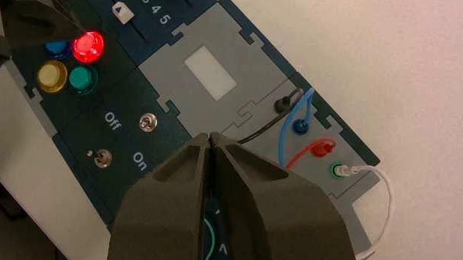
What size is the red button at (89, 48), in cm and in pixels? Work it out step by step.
Real size: about 3.1 cm
Endpoints: (89, 31), (89, 63)
Size in the image = 63 - 31 = 32 px
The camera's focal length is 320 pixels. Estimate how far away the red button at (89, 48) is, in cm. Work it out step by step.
Depth = focal length * real size / size in the image = 320 * 3.1 / 32 = 31.0 cm
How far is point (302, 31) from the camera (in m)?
0.300
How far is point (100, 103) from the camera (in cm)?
30.8
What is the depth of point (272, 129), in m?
0.276
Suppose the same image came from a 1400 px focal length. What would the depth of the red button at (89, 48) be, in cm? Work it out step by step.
Depth = focal length * real size / size in the image = 1400 * 3.1 / 32 = 135.6 cm
